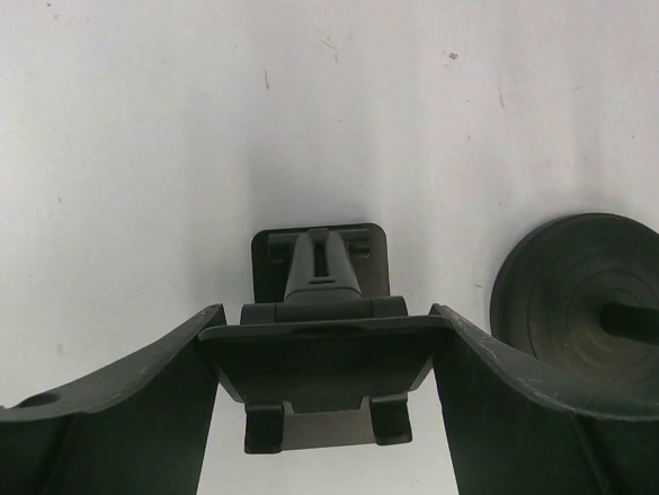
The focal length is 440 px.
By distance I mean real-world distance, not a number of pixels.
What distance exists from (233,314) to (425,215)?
11.6cm

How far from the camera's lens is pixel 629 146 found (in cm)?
24.8

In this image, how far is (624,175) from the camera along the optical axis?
24.7cm

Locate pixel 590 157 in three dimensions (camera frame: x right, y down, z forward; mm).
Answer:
(148, -51, 247)

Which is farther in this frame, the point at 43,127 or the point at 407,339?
the point at 43,127

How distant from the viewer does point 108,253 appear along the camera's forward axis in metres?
0.23

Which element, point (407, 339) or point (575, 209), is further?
point (575, 209)

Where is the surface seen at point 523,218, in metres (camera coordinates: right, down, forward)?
(0.108, -0.016, 0.243)

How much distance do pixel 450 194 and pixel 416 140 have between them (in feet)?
0.12

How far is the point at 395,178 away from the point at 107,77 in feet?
0.54

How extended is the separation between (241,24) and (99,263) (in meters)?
0.15

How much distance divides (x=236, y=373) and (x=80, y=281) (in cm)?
14.8

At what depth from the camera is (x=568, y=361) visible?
0.729ft

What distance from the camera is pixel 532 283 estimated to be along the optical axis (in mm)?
226

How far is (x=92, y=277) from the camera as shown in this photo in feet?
0.76

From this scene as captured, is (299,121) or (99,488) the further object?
(299,121)

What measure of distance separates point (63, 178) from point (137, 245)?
2.07 inches

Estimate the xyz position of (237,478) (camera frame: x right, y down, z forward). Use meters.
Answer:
(-0.049, 0.122, 0.228)

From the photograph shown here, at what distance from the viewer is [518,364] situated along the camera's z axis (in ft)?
0.30

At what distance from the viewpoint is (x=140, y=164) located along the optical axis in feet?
0.77

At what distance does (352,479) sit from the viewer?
0.23 metres

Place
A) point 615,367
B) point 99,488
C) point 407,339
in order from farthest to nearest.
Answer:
point 615,367 → point 407,339 → point 99,488

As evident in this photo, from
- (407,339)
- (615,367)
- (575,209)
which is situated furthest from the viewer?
(575,209)
